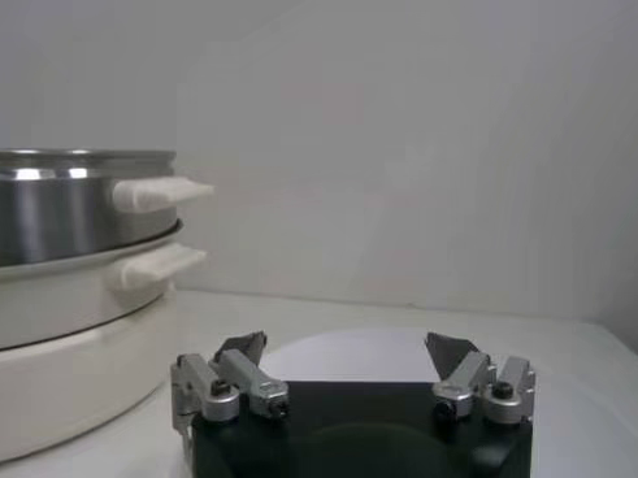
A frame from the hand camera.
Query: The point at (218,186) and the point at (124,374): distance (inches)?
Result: 14.0 in.
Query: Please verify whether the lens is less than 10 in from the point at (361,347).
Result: No.
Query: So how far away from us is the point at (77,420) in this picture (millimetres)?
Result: 321 mm.
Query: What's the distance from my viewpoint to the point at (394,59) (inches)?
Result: 22.1 in.
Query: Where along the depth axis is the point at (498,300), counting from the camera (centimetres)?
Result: 60.4 cm.
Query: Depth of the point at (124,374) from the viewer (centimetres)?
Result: 34.7 cm.
